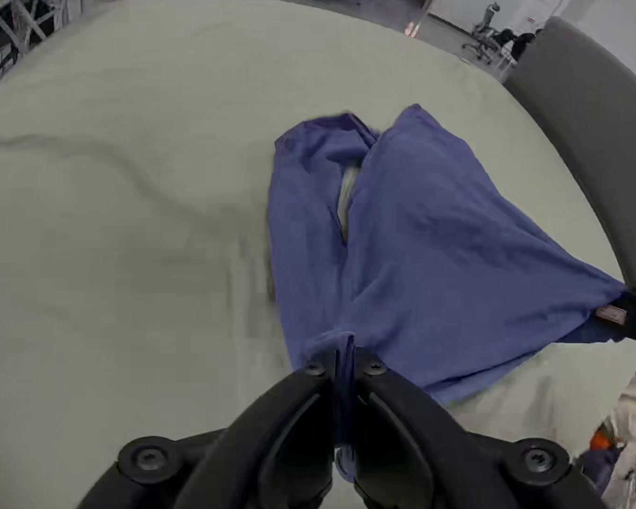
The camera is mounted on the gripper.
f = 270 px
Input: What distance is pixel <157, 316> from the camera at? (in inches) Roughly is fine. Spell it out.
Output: eight inches
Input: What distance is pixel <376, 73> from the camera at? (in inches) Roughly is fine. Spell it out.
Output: twenty inches
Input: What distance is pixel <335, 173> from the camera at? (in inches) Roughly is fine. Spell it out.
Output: twelve inches
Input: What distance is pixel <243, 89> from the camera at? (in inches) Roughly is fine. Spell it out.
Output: fourteen inches
